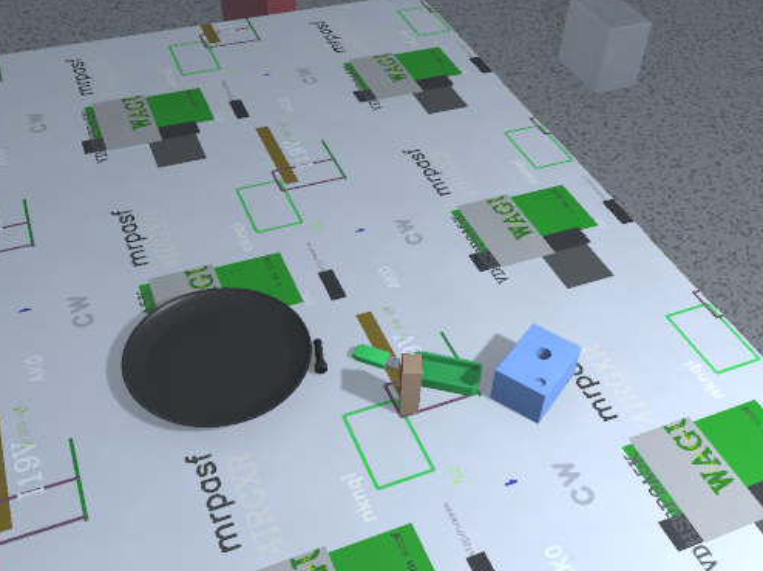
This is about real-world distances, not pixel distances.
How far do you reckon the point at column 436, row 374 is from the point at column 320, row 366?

11.1 cm.

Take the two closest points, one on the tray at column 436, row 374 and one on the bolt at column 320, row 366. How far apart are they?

7.7 cm.

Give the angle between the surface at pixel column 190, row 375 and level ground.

0 deg.

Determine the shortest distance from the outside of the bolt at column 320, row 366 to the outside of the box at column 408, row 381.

7.3 cm.

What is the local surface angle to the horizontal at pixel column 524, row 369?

0 deg.

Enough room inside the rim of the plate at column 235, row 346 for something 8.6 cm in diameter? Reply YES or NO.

YES.

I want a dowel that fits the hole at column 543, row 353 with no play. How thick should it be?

1.5 cm.

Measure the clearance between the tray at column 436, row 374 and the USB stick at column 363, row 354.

1.1 cm.

